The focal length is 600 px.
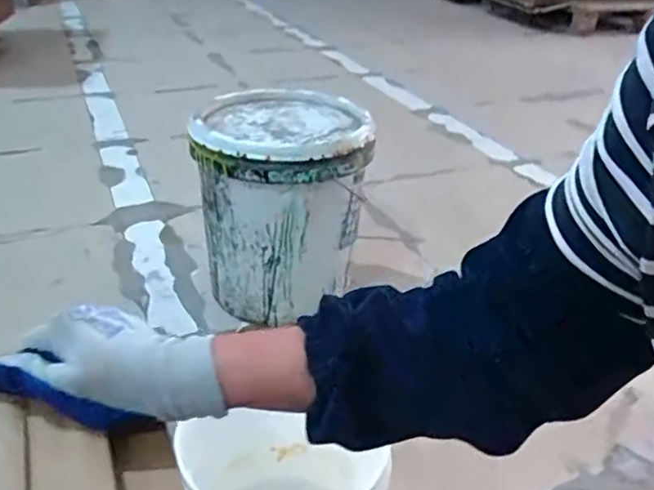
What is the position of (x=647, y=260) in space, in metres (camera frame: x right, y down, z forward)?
(0.128, 0.006, 0.243)

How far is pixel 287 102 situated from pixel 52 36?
1.64 metres

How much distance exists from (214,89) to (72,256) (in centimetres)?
108.0

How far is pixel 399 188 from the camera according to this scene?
1.61m

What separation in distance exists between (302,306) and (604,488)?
530mm

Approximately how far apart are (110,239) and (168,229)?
4.84 inches

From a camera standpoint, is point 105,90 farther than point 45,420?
Yes

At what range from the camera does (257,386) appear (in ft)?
1.19

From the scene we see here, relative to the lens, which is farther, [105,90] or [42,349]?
[105,90]

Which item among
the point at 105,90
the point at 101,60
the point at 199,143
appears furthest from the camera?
the point at 101,60

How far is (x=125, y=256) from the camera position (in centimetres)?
119.0

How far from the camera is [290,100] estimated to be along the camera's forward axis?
108.0 centimetres

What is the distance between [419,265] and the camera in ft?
4.10

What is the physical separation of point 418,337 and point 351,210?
2.045 feet

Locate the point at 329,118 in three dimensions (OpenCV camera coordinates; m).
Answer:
(0.003, -0.213, 1.019)

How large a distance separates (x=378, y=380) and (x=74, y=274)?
931mm

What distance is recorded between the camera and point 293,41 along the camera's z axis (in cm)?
268.4

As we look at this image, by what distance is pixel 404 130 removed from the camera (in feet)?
5.89

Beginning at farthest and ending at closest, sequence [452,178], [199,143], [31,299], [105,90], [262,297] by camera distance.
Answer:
[105,90] → [452,178] → [31,299] → [262,297] → [199,143]

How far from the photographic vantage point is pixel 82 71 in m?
2.22

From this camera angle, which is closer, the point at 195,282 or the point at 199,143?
the point at 199,143

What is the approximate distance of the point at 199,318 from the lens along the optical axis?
3.556ft

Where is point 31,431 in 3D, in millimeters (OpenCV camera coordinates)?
(-167, 105, 333)
